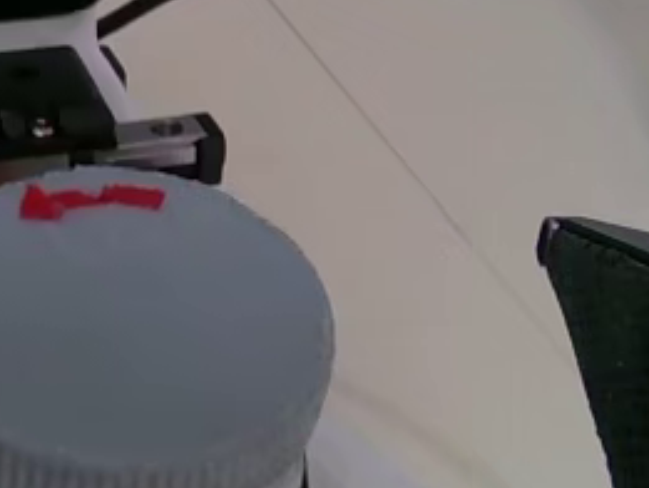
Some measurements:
Find the depth of the spot at pixel (612,364).
9.6 centimetres
Find the depth of the spot at pixel (418,108).
54.6 centimetres
Find the depth of the lid at (113,337).
10.4 centimetres
Find the depth of the spot at pixel (217,441).
9.7 centimetres
Find the depth of the spot at pixel (284,118).
50.3 centimetres
Find the depth of the spot at pixel (63,207).
11.8 centimetres
Give an estimate of the distance between the spot at pixel (418,108) and the spot at pixel (202,397).
45.8 centimetres
Measure how far the lid at (113,337) and the spot at pixel (63,207) are from each other.
2.2 centimetres
